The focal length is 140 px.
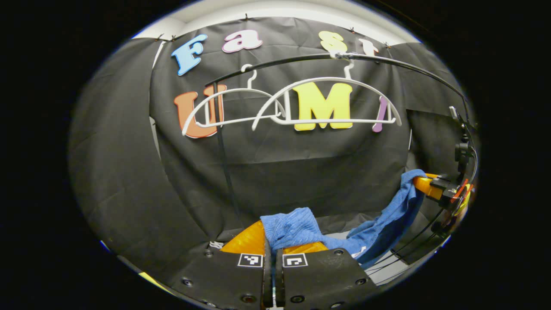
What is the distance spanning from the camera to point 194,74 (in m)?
0.49

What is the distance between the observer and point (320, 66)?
534 mm

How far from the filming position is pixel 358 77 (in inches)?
21.63

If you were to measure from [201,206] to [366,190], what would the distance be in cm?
113.6

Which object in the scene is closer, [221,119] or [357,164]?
[221,119]

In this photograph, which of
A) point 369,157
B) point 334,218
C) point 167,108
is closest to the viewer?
point 167,108

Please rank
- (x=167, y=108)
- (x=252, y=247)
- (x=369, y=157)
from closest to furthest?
(x=252, y=247) < (x=167, y=108) < (x=369, y=157)

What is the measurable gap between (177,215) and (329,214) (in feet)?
3.26

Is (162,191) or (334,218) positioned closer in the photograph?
(162,191)

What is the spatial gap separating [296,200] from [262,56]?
916mm

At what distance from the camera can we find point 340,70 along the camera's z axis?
54.1cm

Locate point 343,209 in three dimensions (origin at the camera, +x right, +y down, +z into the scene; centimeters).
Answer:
(48.4, 41.6, 83.4)

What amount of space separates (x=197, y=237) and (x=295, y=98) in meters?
1.16

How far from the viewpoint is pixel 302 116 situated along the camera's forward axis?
2.090ft

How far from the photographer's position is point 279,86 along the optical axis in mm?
569

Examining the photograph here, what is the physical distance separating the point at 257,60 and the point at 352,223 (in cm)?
137.9

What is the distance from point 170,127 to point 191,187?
1.356ft

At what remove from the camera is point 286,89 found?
0.613 ft

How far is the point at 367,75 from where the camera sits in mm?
540

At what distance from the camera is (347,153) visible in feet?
2.30

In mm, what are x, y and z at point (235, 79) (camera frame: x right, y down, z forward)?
(-190, -427, 534)

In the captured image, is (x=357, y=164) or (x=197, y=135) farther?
(x=357, y=164)

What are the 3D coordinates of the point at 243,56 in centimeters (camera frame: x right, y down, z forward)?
(-15.5, -57.3, 48.9)
